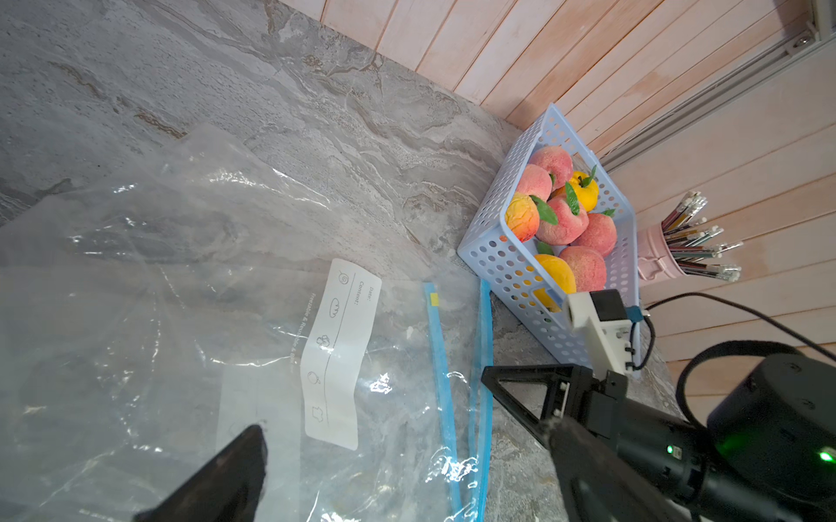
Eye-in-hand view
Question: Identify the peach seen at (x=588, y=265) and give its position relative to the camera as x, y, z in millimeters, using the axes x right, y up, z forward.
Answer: (246, 1, 406)

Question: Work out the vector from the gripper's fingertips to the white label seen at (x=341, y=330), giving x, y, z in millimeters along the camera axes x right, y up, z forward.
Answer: (-60, -1, 158)

